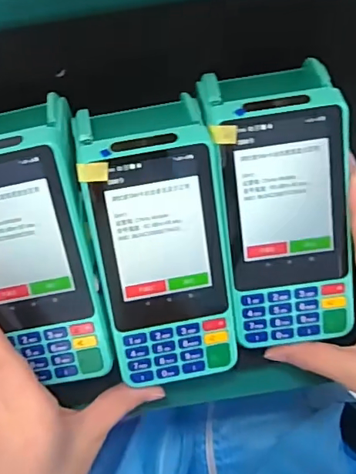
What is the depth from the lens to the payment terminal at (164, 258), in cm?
29.1
